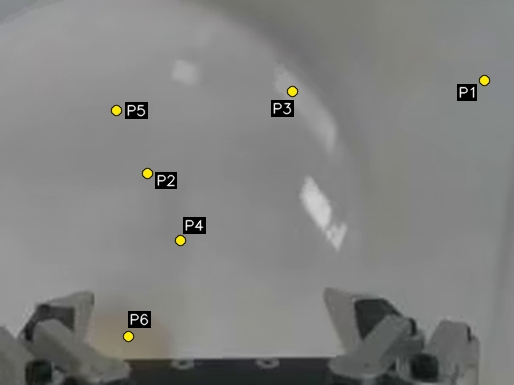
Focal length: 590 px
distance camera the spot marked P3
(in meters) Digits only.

0.400

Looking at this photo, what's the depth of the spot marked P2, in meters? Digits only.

0.383

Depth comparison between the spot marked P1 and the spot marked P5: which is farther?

spot marked P1

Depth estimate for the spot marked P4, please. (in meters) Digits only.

0.397

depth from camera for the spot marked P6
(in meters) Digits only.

0.386

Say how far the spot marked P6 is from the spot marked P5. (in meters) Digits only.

0.150

